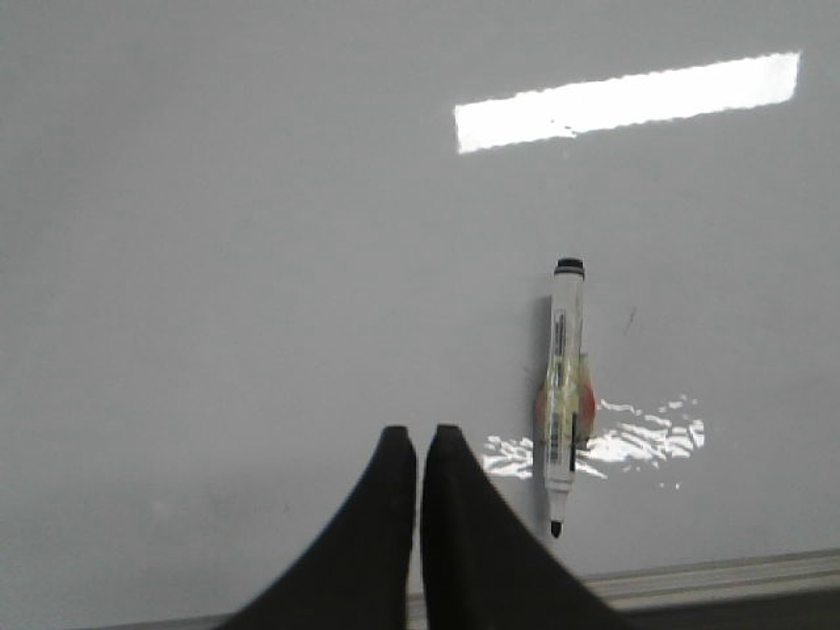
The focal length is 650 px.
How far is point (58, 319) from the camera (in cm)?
35.5
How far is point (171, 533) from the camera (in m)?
0.32
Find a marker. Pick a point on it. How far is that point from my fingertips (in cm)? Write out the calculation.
Where the fingertips would meet: pixel (418, 472), depth ≈ 11.6 cm
Marker: pixel (565, 381), depth ≈ 31.7 cm
Forward = object depth - fingertip depth = 31.7 - 11.6 = 20.1 cm
Right of the fingertips ≈ 7.1 cm
Down from the fingertips ≈ 1.2 cm
Total distance = √(forward² + right² + down²) = √(20.1² + 7.1² + 1.2²) = 21.4 cm
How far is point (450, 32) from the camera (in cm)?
39.7
